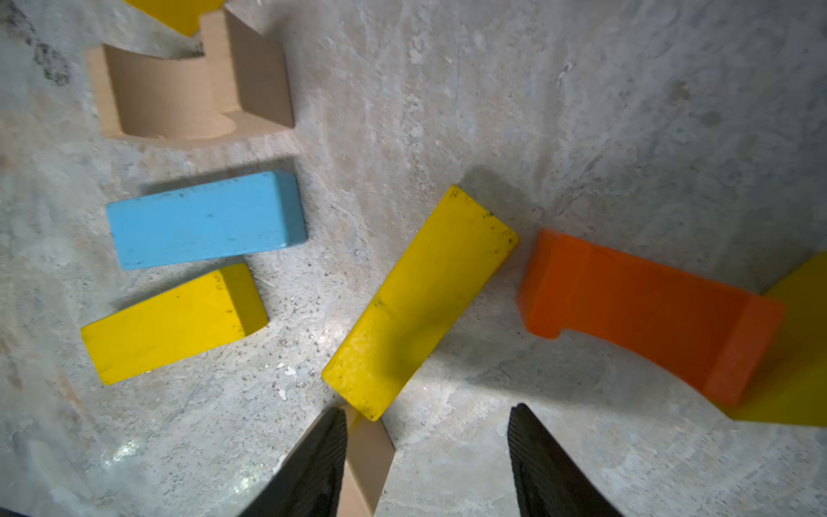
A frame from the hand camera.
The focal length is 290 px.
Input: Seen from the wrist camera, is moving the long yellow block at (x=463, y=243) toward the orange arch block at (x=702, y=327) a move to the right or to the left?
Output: right
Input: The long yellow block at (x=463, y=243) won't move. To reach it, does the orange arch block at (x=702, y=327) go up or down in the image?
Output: up
